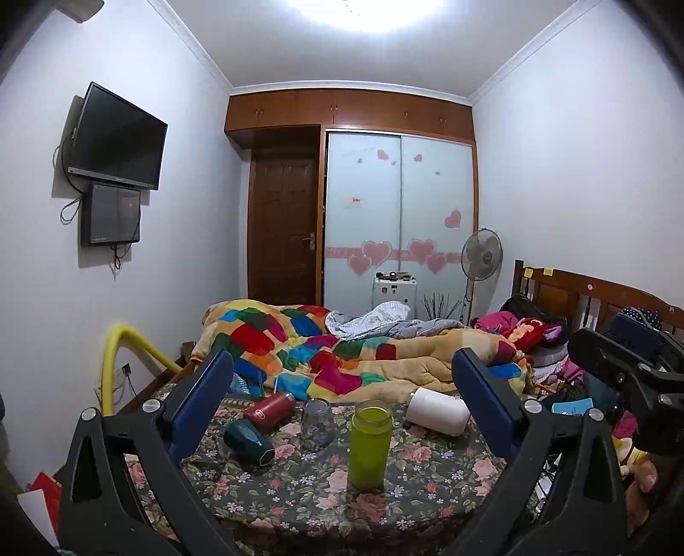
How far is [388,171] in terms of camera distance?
2360 mm

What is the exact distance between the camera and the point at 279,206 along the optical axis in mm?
2999

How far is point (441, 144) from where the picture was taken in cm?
229.8

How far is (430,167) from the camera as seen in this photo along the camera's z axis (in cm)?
233.8

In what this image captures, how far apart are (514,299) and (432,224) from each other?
1.18 meters

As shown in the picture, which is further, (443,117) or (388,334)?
(443,117)

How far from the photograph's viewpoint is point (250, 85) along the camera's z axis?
2111 mm

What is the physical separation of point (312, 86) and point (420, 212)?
67.05 inches

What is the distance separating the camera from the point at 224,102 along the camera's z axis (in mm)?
2074

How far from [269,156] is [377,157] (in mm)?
1409

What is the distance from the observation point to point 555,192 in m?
1.22

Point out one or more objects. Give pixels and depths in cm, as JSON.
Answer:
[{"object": "floral table", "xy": [432, 483], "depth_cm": 34.5}]

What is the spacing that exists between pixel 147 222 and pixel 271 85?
1901mm

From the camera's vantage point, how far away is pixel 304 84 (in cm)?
214.6

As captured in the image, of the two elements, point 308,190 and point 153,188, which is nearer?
point 153,188

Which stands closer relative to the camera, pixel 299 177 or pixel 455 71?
pixel 455 71

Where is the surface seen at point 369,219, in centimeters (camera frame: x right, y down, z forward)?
(25.2, -52.9, 243.2)

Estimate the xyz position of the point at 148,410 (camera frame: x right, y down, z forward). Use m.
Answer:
(-0.069, 0.048, 0.065)
